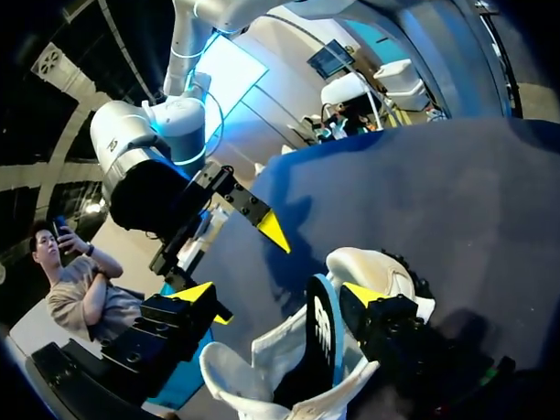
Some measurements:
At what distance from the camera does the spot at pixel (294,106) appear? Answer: 205.7cm
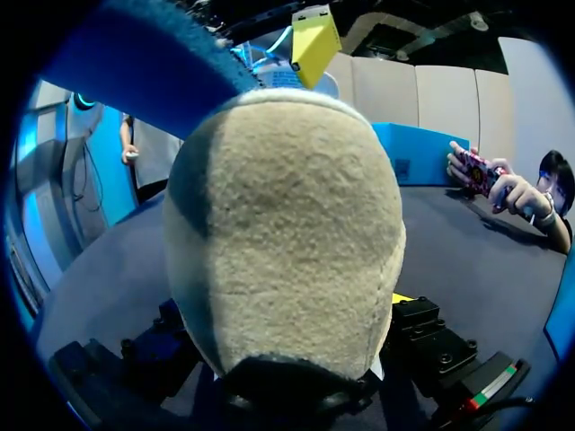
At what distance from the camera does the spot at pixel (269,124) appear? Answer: 4.4cm
